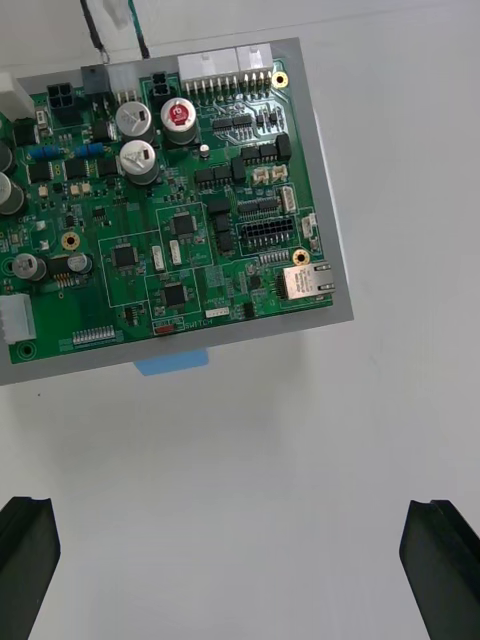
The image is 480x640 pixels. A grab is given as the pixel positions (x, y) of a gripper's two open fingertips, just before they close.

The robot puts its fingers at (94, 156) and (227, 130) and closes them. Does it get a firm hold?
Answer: Yes

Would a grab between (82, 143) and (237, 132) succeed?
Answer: Yes

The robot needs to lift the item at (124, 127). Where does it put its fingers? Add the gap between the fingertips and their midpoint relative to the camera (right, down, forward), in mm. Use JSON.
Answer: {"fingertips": [[101, 165], [221, 129]], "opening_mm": 65, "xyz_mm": [-37, -90, 202]}

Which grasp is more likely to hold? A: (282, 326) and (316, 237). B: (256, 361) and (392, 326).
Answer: A

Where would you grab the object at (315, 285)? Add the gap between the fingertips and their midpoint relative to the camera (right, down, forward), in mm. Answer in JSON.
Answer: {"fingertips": [[300, 246], [311, 320]], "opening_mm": 38, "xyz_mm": [36, -19, 201]}

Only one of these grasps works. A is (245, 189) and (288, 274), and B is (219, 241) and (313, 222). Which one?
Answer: B

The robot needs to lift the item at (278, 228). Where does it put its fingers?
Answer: [[261, 203], [272, 259]]

